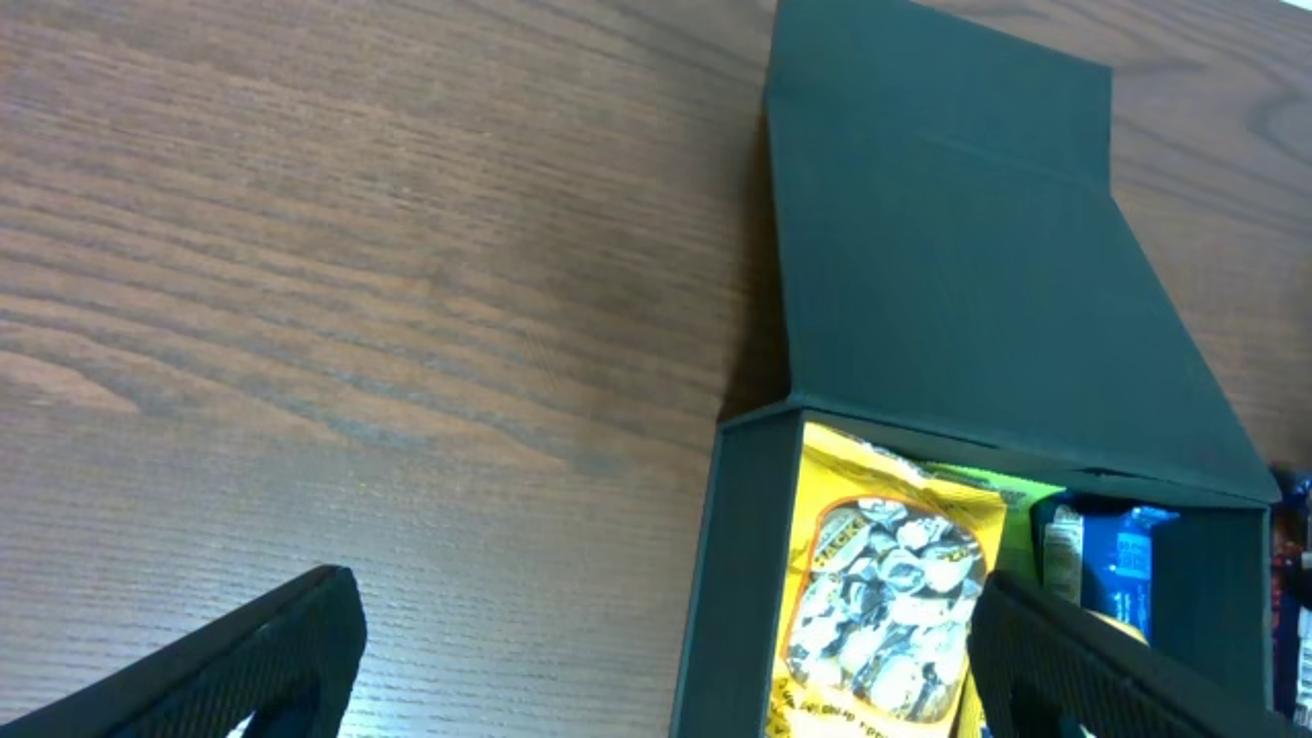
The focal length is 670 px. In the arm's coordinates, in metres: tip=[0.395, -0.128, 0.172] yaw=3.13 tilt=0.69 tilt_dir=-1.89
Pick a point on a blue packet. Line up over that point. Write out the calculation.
Blue packet: at (1091, 534)
Where the gripper would land: (549, 537)
Gap right in the image ≈ 0.222 m
Gap up in the image ≈ 0.003 m
Image right, in the arm's axes = (cos(yaw), sin(yaw)) = (cos(3.13), sin(3.13)) = (-1.000, 0.012)
Image up, in the arm's axes = (-sin(yaw), cos(yaw)) = (-0.012, -1.000)
Move = gap right × image right + gap up × image up = 0.222 × (-1.000, 0.012) + 0.003 × (-0.012, -1.000) = (-0.222, 0.000) m
Goal = tip + move = (0.395, -0.128) + (-0.222, 0.000) = (0.173, -0.128) m
Distance to move = √((-0.222)² + 0.000²) = 0.222 m
Lined up to begin with (within 0.02 m)? 0.222 ≥ 0.02, so no
